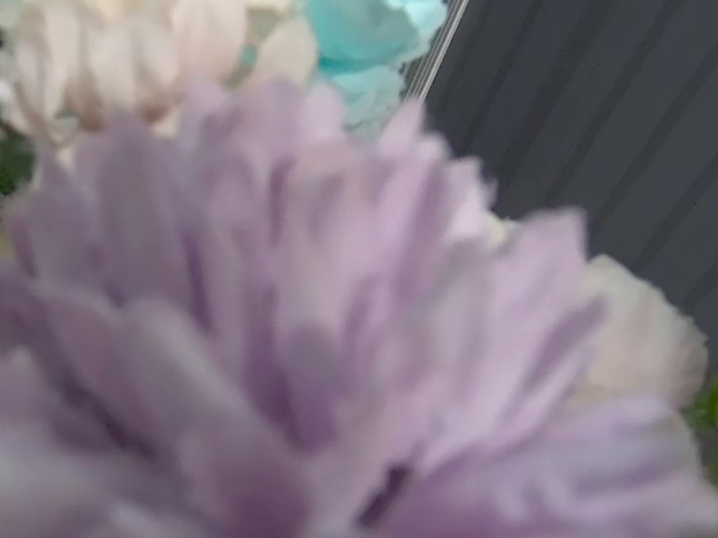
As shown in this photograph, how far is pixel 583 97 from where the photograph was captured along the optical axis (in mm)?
751

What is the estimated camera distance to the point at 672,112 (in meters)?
0.70

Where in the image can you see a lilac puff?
[270, 498]

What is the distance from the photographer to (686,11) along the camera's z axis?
0.69 metres

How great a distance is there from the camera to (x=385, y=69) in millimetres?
122

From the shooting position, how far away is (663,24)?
2.288ft
